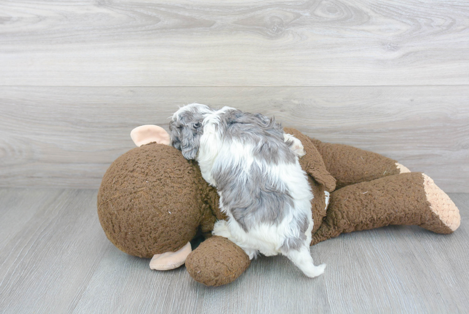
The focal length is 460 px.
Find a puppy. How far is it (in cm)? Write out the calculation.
Position in the image: (251, 180)
Edges: (196, 103), (318, 274)
Apparent size = √((318 − 196)² + (274 − 103)²) = 210 px
Physical size ≈ 32.3 cm
Distance from the camera = focal length × physical size ÷ apparent size = 460 × 32.3 ÷ 210 = 70.8 cm
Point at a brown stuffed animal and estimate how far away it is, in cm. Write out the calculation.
Position in the image: (189, 206)
Edges: (97, 209), (445, 194)
Apparent size = √((445 − 97)² + (209 − 194)²) = 348 px
Physical size ≈ 57.5 cm
Distance from the camera = focal length × physical size ÷ apparent size = 460 × 57.5 ÷ 348 = 76.0 cm
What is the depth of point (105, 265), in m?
0.787
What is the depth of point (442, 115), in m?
0.895
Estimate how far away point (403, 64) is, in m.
0.865
